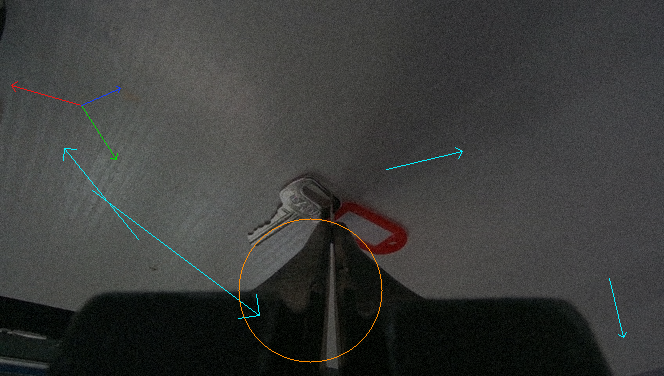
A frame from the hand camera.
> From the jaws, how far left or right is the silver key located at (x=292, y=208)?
1.7 cm left
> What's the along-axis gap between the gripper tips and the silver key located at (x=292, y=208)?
approximately 0.6 cm
